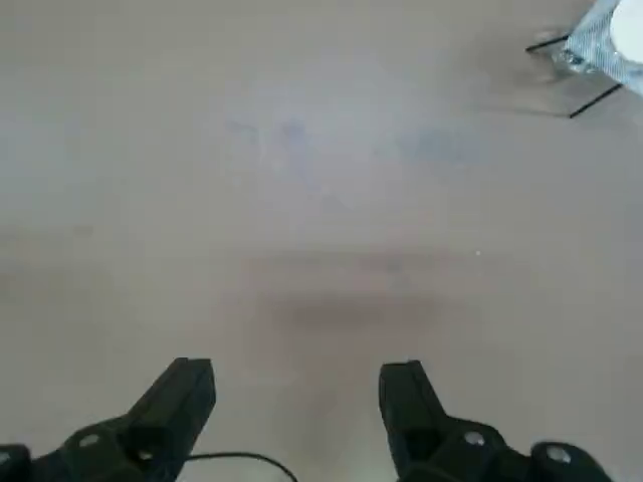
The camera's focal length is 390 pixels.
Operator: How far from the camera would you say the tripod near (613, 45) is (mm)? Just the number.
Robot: 423
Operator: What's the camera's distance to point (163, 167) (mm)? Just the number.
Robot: 596
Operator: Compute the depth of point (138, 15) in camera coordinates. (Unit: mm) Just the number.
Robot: 562
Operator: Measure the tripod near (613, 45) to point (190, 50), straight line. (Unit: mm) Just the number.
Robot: 538
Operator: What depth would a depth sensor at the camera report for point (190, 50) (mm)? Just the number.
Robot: 567
